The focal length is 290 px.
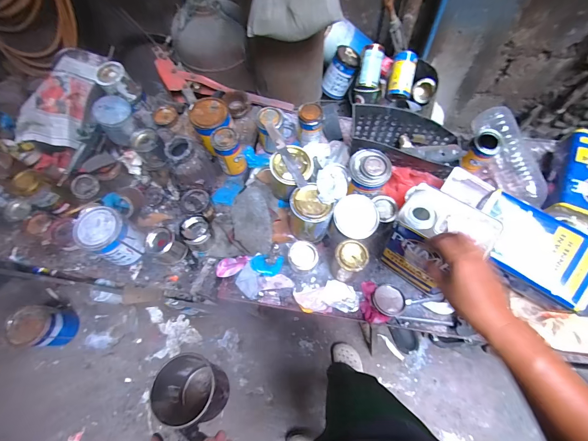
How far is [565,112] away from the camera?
1.21 metres

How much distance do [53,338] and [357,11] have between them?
1715 millimetres

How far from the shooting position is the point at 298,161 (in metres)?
0.72

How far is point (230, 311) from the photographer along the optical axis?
135.2 centimetres

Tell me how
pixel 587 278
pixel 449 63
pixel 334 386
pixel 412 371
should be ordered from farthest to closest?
pixel 412 371 > pixel 449 63 > pixel 334 386 > pixel 587 278

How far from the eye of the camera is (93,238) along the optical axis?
2.073 feet

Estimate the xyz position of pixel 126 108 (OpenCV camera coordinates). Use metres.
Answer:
(-0.385, -0.258, 0.678)

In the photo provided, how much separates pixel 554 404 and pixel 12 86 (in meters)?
1.15

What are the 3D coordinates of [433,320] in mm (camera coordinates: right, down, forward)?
(333, 238, 705)

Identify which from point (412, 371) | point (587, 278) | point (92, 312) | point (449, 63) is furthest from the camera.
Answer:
point (92, 312)

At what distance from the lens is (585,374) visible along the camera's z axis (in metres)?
1.21

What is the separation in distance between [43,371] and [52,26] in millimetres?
1321

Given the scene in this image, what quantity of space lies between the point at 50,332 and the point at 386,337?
1381 millimetres

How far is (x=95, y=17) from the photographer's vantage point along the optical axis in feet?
3.47

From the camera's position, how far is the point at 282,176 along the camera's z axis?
0.71 meters

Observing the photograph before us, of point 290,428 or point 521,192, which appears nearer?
point 521,192

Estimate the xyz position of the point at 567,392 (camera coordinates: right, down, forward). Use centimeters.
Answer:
(28.8, 18.1, 31.1)

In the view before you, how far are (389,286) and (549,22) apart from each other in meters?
1.02

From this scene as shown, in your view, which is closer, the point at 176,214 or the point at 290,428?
the point at 176,214

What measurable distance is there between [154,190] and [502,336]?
80.2cm

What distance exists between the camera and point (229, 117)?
0.77 m

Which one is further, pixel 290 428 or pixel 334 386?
pixel 290 428

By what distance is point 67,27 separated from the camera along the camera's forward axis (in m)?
0.98
